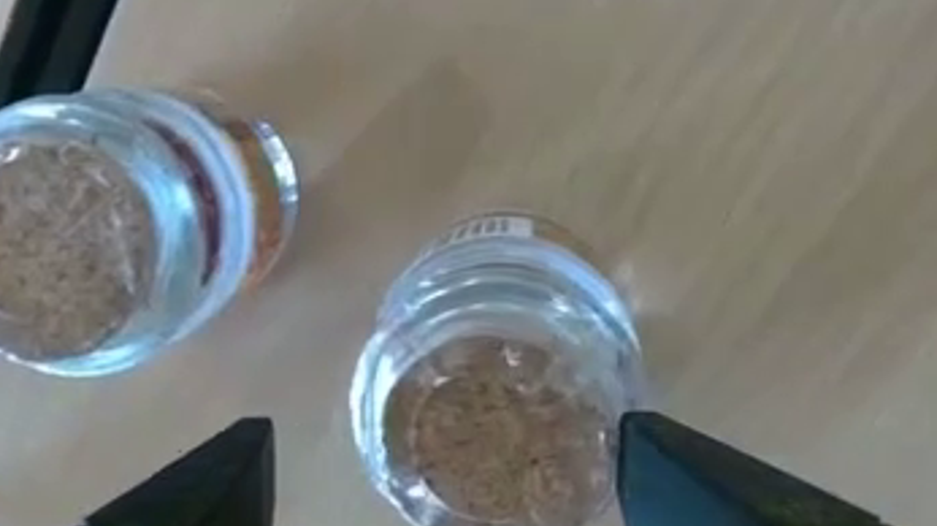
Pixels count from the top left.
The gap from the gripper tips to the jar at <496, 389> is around 1.1 cm.
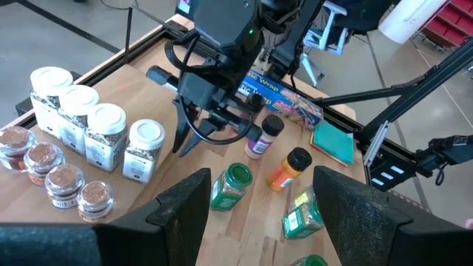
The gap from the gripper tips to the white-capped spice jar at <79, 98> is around 30.2 cm.
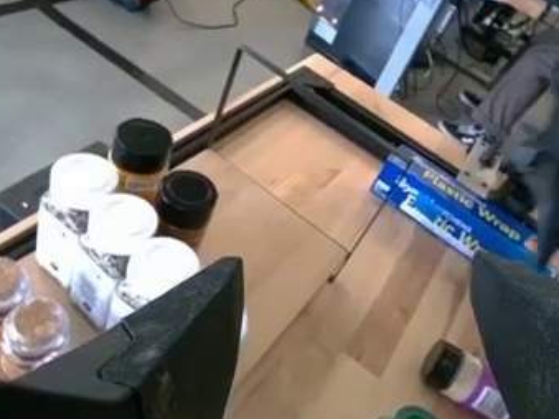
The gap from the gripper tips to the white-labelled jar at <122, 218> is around 28.1 cm.
